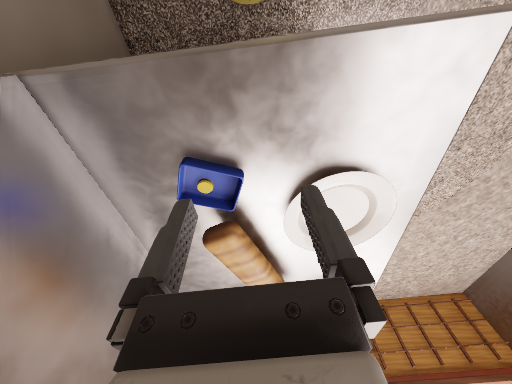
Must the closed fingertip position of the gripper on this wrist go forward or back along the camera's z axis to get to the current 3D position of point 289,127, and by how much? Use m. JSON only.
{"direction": "forward", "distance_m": 0.252}

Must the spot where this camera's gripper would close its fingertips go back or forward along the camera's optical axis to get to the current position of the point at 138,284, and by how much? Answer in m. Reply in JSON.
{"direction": "back", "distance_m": 0.051}

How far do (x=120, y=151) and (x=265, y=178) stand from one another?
301mm

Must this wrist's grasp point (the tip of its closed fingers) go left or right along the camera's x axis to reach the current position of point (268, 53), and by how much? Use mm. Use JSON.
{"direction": "right", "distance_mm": 25}

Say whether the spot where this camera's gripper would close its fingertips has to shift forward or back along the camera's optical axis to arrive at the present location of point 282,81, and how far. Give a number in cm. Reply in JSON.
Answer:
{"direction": "forward", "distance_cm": 20.3}

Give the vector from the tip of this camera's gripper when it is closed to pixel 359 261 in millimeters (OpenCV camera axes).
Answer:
(46, 21, -52)

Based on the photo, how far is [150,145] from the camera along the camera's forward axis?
15.46 inches

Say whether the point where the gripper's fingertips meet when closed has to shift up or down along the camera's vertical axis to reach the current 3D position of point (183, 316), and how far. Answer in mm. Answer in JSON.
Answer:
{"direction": "down", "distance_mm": 32}

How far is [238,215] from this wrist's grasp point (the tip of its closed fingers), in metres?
0.396

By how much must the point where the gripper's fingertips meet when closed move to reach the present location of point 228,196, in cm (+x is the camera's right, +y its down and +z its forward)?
(-6.0, 0.4, 34.5)

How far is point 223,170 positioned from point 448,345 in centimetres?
379.9

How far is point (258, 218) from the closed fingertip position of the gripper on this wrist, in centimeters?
40.5

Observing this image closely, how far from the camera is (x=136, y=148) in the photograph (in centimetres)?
39.5

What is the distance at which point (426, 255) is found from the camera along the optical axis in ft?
7.605

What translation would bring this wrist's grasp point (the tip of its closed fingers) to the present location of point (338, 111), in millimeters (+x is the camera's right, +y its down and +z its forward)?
(158, -155, 237)

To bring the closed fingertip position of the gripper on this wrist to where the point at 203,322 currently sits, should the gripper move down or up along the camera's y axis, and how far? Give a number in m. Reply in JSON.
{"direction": "down", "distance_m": 0.032}

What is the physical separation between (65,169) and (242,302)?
18.63 inches

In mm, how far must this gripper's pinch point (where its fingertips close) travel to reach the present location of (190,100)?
292

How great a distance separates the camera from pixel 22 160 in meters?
0.305

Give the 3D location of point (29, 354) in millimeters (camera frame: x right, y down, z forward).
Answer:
(-327, 234, 287)
